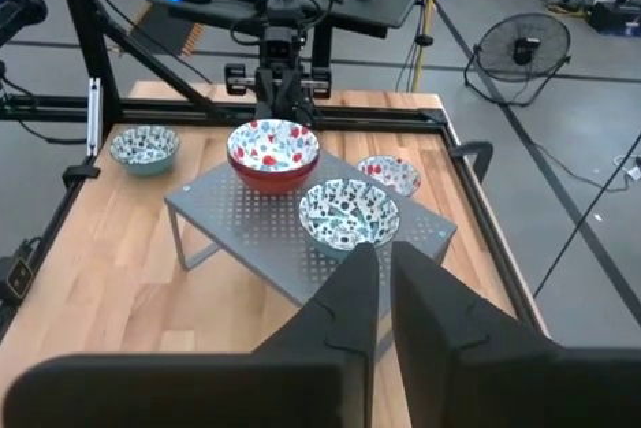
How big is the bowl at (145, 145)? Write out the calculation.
Physical span ~ 11.5 cm
Edge pixels: (110, 151), (176, 151)
Span in the image = 176 - 110 = 66 px
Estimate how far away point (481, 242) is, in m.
0.79
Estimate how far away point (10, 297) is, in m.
0.59
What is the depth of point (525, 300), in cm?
68.8
